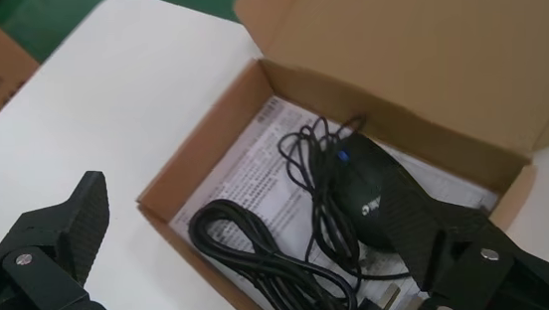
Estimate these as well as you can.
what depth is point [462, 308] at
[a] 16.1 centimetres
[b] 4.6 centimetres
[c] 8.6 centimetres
c
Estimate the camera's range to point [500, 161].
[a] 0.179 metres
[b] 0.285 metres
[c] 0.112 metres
b
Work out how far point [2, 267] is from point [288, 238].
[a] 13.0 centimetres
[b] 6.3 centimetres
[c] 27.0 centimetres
c
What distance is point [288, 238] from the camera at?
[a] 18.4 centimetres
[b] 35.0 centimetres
b
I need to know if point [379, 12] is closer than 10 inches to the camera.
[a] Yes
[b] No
b
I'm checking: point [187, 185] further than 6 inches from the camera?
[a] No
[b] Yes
b
